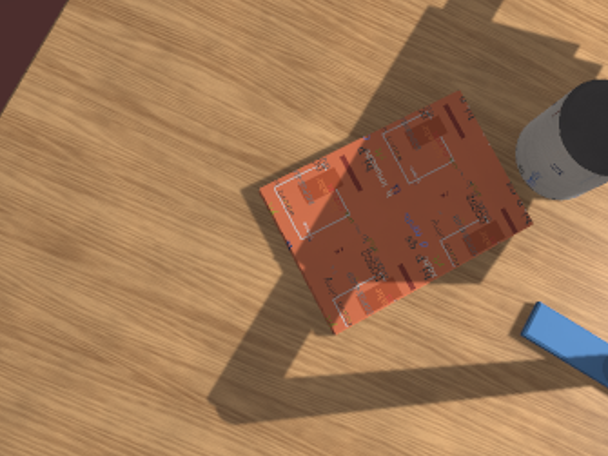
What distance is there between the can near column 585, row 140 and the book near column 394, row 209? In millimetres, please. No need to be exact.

161 mm

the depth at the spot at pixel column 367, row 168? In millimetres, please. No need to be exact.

775 mm

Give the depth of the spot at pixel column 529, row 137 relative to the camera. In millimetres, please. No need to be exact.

769 mm

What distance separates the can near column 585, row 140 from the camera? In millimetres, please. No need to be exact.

696 mm

